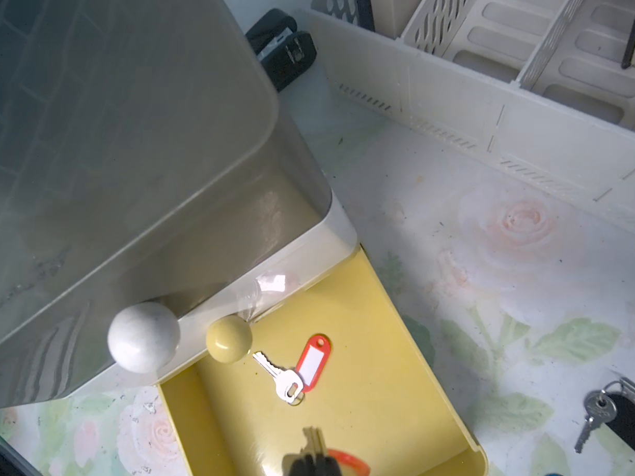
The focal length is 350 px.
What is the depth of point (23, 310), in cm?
13.1
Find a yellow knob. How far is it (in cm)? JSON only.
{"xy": [230, 335], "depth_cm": 21.3}
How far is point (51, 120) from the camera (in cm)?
14.4
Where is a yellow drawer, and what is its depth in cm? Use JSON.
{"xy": [379, 407], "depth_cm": 28.8}
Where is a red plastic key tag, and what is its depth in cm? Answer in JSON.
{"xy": [317, 350], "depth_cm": 30.7}
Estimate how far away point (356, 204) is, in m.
0.321
